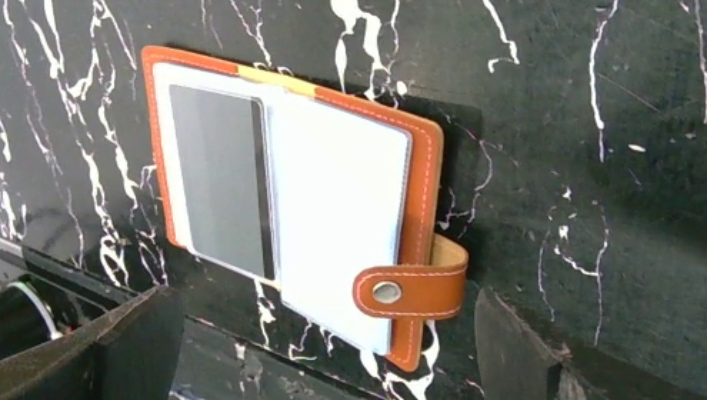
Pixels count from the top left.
**Question:** Estimate the extra distance from the camera to the grey card located at (x=214, y=179) compared with the table located at (x=679, y=93).
**Answer:** 11.3 centimeters.

**Question:** how much behind point (x=290, y=196) is point (x=83, y=320)
**Answer:** 18.6 centimeters.

**Question:** How far is point (x=583, y=189) from me, looking through this camera?
**Answer:** 19.1 centimeters.

**Question:** Find the distance between the card holder located at (x=336, y=207) and the camera.
**Answer:** 23.6 centimeters.

**Question:** Depth of point (x=664, y=167) minus depth of point (x=72, y=349)?
**Answer:** 7.4 centimeters.

**Question:** Point (x=240, y=23) and point (x=292, y=386): how much farther off is the second one?
**Answer:** 7.4 centimeters.

**Question:** how far between point (x=292, y=386) and the grey card located at (x=214, y=179)
**Answer:** 12.2 centimeters.

